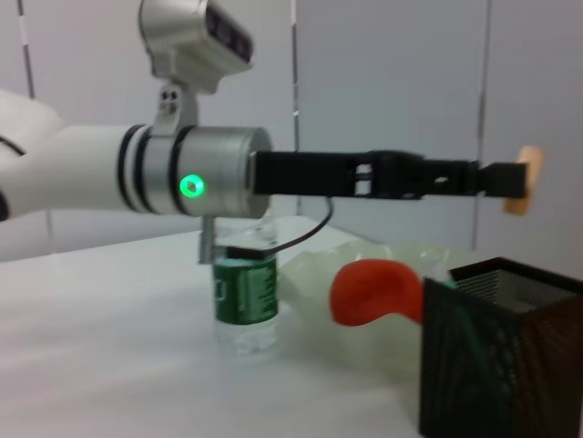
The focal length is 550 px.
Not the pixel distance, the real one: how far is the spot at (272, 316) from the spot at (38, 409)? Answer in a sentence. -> A straight line from the spot at (272, 316) to the spot at (38, 409) would be 19.6 centimetres long.
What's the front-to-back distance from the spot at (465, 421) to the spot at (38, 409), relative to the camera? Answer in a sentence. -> Relative to the camera, the spot at (38, 409) is deeper than the spot at (465, 421) by 8.5 centimetres.
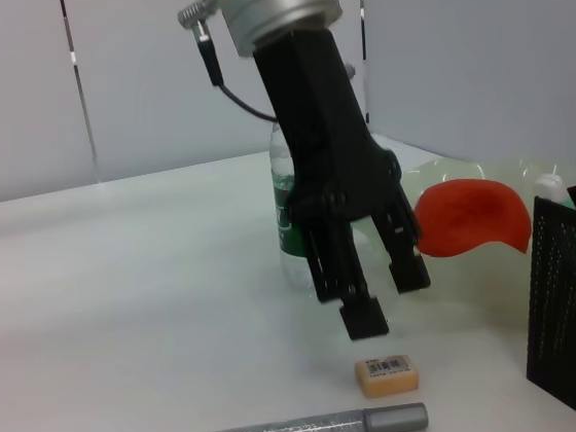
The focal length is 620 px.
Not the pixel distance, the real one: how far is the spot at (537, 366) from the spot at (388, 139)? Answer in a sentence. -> A straight line from the spot at (537, 366) to the spot at (388, 139) would be 60.0 centimetres long.
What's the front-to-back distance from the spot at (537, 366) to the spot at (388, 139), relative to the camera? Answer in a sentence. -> Relative to the camera, the spot at (388, 139) is deeper than the spot at (537, 366) by 56.7 centimetres.
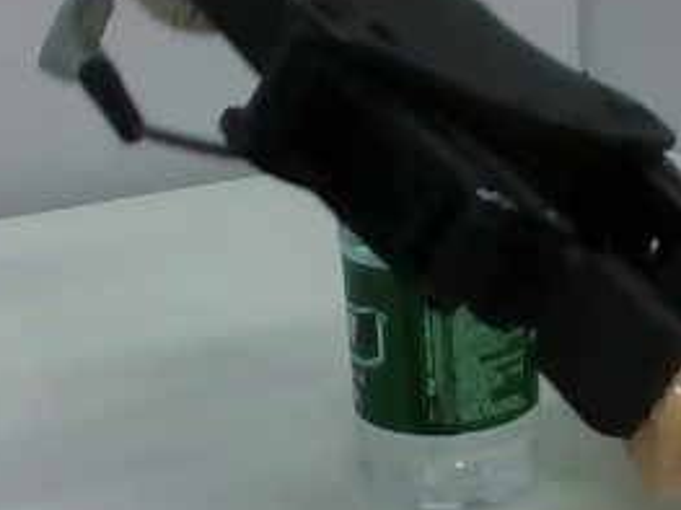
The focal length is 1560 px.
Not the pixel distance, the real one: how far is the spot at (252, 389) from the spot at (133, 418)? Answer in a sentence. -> A straight line from the spot at (252, 389) to the spot at (133, 418) would be 4.8 centimetres long.
